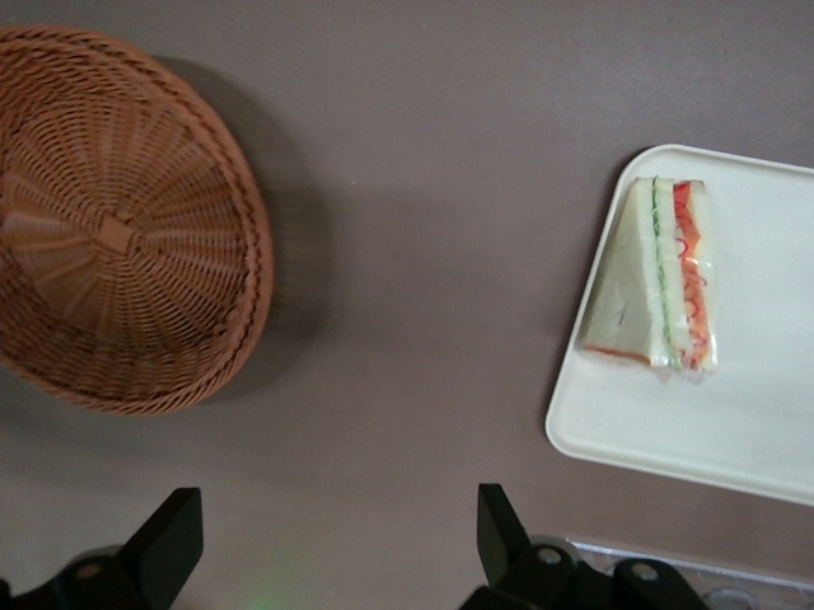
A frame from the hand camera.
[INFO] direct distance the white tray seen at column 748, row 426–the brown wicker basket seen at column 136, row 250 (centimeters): 53
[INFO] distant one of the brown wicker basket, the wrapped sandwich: brown wicker basket
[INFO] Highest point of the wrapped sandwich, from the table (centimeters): 10
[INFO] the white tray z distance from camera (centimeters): 41
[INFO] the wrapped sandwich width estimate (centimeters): 8
